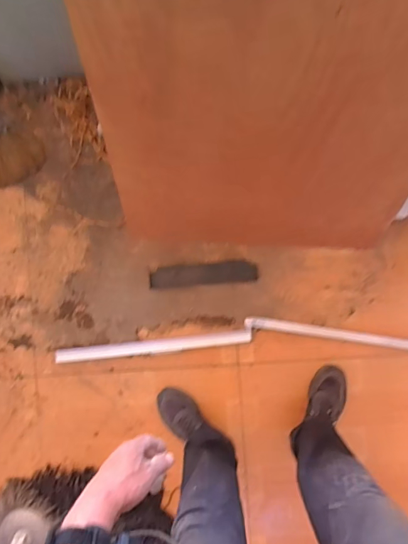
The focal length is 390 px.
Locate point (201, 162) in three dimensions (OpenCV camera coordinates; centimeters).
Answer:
(-0.5, -24.9, 88.7)

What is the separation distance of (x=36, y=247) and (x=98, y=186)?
0.870ft

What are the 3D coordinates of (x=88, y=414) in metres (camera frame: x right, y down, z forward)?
(-0.338, 0.417, 1.137)

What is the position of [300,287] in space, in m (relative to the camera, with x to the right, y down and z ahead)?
(0.275, 0.044, 1.103)

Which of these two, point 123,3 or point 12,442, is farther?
point 12,442

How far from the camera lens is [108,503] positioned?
42.6cm

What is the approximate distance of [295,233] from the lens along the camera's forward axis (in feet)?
3.415

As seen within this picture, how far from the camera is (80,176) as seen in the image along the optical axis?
1145 millimetres

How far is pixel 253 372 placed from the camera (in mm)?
1113

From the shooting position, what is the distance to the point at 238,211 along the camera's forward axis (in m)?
1.027

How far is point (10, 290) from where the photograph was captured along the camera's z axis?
3.769 ft

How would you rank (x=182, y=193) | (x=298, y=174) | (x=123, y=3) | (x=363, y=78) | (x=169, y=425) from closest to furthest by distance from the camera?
(x=123, y=3), (x=363, y=78), (x=298, y=174), (x=182, y=193), (x=169, y=425)

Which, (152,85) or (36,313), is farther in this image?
(36,313)

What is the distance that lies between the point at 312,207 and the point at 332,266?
0.198 meters

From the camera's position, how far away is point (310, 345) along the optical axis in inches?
44.22

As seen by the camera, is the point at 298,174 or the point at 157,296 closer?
the point at 298,174

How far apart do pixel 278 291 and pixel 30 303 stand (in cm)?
72.4

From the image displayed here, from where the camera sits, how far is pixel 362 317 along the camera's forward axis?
3.662ft

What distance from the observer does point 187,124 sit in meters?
0.789

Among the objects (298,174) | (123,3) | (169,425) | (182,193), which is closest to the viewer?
(123,3)

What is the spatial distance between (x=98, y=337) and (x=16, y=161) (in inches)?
21.30

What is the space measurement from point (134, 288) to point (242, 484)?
63.5 centimetres

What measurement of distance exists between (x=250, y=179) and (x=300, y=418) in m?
0.696
